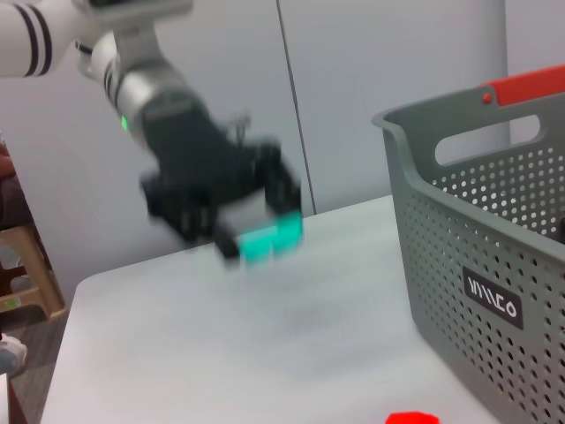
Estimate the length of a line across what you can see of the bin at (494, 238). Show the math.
True size: about 25.2 cm
Opposite edges: (468, 89), (468, 389)
Apparent size = 389 - 89 = 300 px
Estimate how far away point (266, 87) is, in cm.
74.0
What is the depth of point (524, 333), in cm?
30.6
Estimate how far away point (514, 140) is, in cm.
84.5
